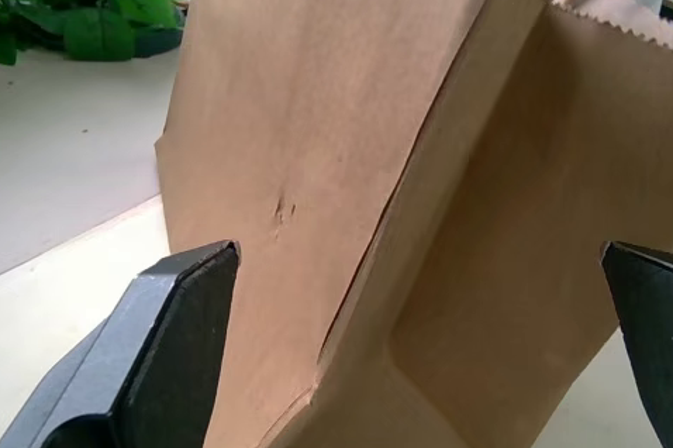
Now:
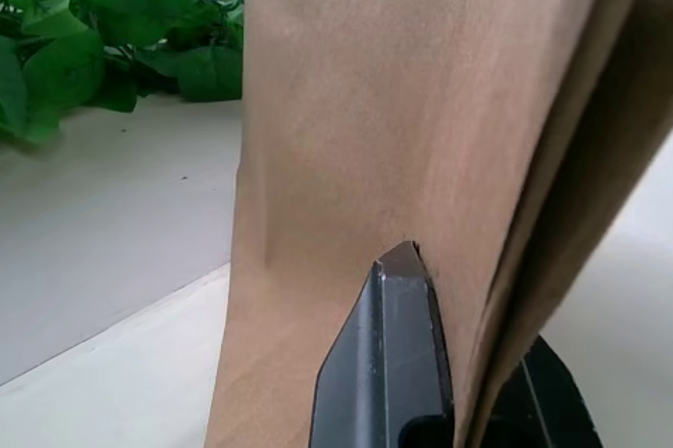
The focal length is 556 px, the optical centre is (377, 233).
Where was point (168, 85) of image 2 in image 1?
[50, 41]
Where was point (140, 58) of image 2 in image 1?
[21, 12]
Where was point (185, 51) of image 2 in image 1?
[68, 9]
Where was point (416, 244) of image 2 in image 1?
moved
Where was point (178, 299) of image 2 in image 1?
[104, 230]
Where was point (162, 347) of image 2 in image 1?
[99, 266]
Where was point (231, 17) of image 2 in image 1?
out of view
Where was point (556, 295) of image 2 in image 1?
on the gripper
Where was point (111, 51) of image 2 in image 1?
out of view
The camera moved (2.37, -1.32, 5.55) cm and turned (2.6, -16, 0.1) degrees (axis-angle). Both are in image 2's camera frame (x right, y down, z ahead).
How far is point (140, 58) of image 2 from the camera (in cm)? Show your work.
Same point in image 1: (21, 12)
Lens distortion: too large to triangulate
Depth by eye: about 30.8 cm
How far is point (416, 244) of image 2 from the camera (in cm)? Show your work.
Same point in image 1: it moved, so can't triangulate
Depth by eye: about 9.8 cm
